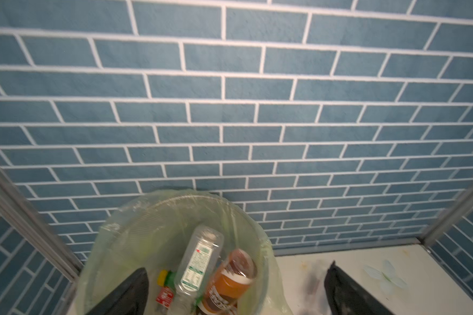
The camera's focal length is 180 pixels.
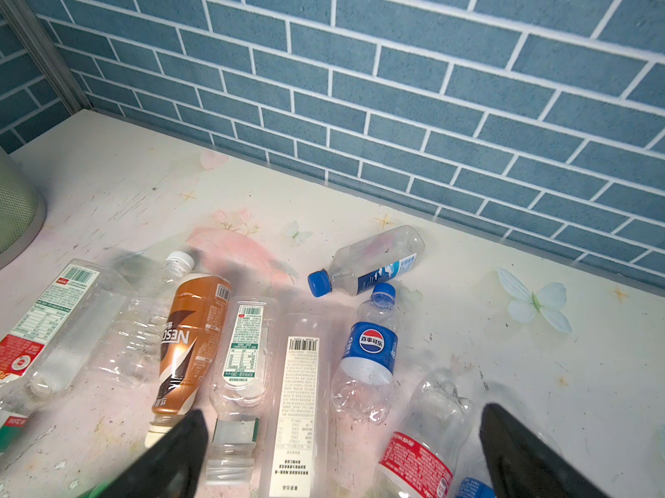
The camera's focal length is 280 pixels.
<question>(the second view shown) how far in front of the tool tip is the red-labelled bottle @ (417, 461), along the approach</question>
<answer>Approx. 8.4 cm.</answer>
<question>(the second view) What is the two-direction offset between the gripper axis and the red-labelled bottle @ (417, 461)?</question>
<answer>Right: 6.9 cm, down: 17.0 cm.</answer>
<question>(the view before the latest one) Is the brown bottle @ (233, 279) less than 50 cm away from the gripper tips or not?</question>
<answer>Yes.</answer>
